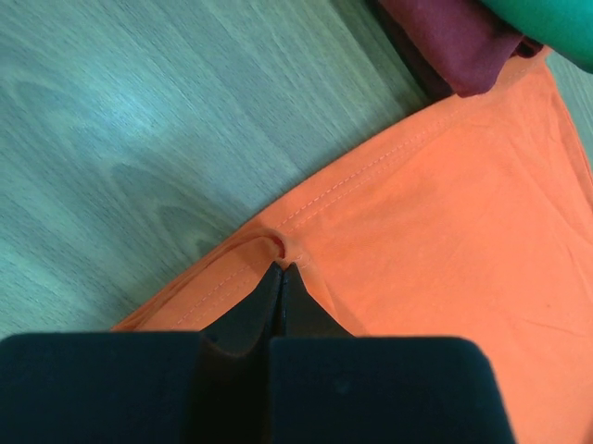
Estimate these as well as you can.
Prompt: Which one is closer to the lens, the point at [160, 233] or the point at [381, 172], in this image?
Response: the point at [160, 233]

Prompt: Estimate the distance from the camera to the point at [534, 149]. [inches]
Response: 9.7in

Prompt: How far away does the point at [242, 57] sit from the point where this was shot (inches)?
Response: 6.6in

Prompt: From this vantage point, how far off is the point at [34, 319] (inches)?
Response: 6.1in

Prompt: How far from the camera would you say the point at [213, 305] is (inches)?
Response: 7.1in

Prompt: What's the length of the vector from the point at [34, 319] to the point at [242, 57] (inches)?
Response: 5.8in

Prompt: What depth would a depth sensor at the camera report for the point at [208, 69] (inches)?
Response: 6.5in

